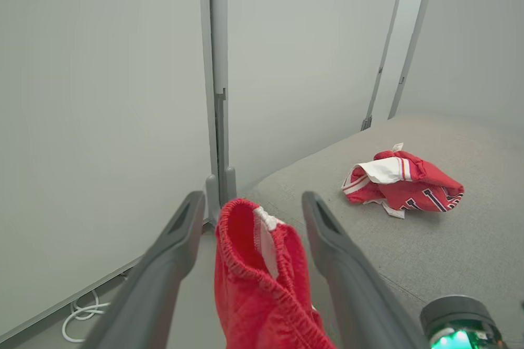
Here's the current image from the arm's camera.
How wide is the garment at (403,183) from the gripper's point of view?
14.2 centimeters

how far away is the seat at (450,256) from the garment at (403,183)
13.4 centimeters

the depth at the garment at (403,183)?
44.5 centimeters

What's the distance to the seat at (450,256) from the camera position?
38.9 centimeters

